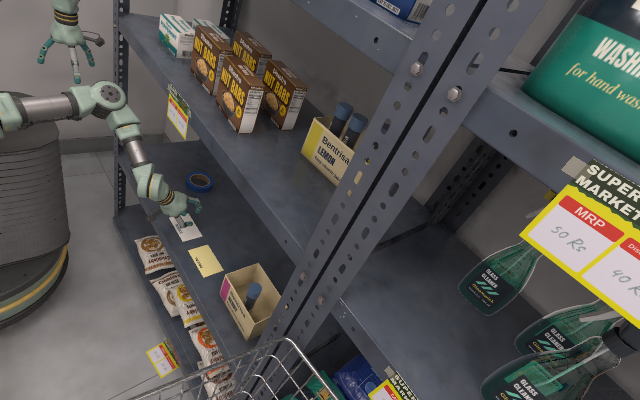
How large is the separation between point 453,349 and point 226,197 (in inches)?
44.71

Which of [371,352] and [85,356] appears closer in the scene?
[371,352]

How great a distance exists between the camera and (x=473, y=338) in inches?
25.36

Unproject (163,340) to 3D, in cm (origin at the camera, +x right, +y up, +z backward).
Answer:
(-63.9, -57.4, -140.9)

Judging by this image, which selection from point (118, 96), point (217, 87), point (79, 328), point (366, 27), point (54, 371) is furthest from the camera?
point (79, 328)

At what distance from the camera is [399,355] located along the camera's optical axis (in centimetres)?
55.9

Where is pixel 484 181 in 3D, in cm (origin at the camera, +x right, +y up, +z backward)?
(39.8, 4.5, -83.4)

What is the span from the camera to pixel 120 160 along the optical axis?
4.789 feet

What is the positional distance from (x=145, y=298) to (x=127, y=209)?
1.592 feet

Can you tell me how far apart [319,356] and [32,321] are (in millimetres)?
1092

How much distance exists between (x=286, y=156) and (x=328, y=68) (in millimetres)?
421

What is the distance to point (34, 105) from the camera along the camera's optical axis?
870mm

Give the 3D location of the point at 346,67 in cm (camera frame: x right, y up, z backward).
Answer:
(8.2, 41.1, -107.0)

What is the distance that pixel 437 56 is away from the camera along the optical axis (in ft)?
1.286

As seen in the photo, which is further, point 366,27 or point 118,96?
point 118,96

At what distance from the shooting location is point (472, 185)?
82.9 cm

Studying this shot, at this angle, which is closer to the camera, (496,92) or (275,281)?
(496,92)

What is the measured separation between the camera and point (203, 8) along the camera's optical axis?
1608 millimetres

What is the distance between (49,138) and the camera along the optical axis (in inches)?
39.97

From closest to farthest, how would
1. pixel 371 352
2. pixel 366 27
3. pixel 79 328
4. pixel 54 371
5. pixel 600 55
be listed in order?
pixel 600 55 → pixel 366 27 → pixel 371 352 → pixel 54 371 → pixel 79 328

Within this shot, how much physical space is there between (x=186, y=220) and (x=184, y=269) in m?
0.229

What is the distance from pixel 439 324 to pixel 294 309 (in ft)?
0.927

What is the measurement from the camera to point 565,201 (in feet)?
1.088
